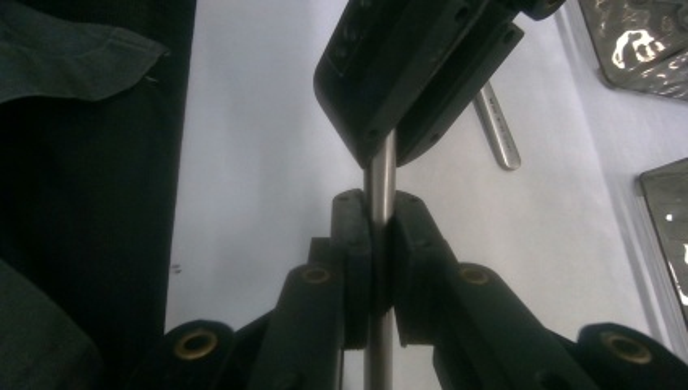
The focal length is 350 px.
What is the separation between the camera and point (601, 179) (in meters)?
0.197

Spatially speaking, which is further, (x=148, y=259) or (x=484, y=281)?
(x=148, y=259)

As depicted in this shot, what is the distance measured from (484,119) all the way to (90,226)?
0.192 m

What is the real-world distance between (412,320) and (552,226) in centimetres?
13.3

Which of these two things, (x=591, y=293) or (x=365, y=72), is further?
(x=591, y=293)

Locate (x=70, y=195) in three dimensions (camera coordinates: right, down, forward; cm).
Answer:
(-12.2, 0.0, 15.7)

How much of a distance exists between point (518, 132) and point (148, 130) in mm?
193

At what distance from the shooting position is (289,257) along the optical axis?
0.124 metres

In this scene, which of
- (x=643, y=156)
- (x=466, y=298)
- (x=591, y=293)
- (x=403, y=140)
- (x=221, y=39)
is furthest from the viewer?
(x=643, y=156)

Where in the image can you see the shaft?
(380, 174)

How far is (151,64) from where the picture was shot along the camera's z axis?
19.7 cm

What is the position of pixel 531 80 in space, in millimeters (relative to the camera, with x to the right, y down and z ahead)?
(108, -66, 203)

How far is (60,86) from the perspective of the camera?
162 millimetres

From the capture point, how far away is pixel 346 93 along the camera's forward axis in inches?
2.84

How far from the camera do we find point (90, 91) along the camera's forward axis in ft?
0.569

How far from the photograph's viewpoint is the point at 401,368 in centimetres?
12.2

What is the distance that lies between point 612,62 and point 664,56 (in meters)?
0.024

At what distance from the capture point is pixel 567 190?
0.606 ft
